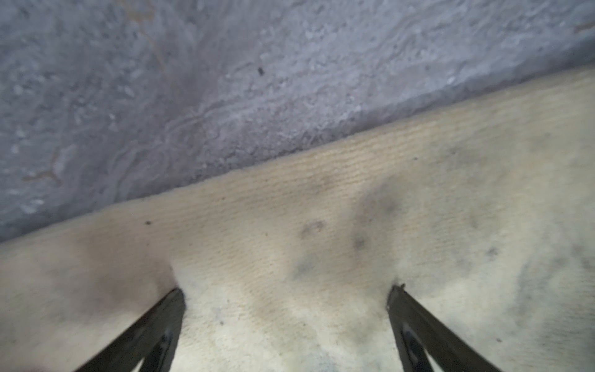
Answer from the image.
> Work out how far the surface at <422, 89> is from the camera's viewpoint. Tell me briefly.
From the viewpoint of this photo, the surface at <422, 89> is 70 millimeters away.
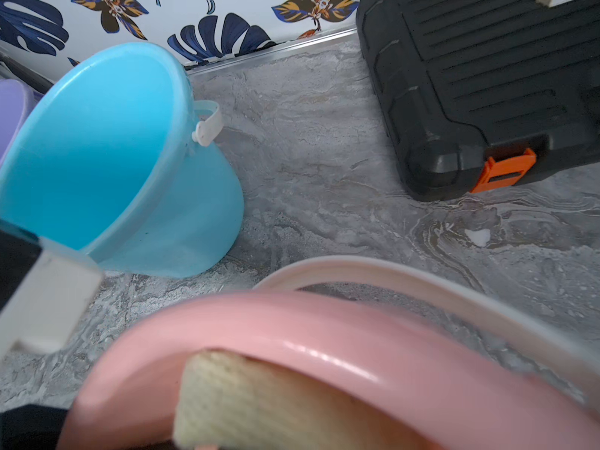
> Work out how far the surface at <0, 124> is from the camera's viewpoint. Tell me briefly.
From the viewpoint of this photo, the surface at <0, 124> is 321 millimeters away.
